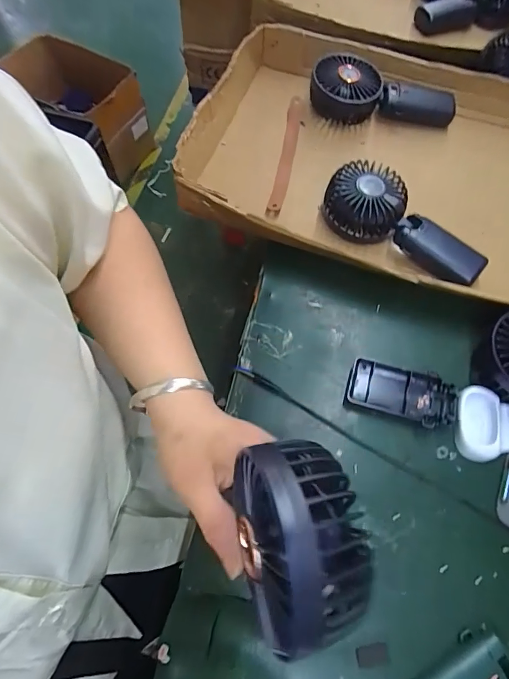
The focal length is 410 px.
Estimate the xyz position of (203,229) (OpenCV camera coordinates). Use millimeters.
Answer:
(-155, -362, 1330)

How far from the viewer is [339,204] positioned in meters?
0.41

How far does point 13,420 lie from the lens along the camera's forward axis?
22.9 cm

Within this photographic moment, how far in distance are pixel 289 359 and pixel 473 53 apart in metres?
0.49

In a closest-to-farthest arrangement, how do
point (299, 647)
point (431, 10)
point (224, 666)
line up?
point (299, 647) < point (224, 666) < point (431, 10)

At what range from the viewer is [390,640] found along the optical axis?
28.4 cm

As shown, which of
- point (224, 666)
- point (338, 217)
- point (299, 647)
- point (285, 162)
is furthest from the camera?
point (285, 162)

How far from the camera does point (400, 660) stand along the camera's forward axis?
279 mm

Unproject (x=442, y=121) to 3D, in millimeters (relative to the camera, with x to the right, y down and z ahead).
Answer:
(243, -279, 492)

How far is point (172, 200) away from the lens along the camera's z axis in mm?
1377

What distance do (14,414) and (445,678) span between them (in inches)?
12.66

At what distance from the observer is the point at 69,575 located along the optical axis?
0.892ft

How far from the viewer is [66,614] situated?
11.40 inches

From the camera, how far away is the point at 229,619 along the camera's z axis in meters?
0.30

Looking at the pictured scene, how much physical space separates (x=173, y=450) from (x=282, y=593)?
12.4 centimetres

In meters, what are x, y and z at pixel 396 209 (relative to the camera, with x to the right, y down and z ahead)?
(0.150, -0.136, 0.407)

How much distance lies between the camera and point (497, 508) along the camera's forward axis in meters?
0.32

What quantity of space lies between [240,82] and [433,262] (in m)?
0.35

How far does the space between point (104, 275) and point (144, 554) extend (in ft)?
0.84

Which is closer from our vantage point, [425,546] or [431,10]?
[425,546]

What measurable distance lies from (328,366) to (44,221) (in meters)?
0.25

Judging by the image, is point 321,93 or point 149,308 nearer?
point 149,308

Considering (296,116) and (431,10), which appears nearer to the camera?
(296,116)
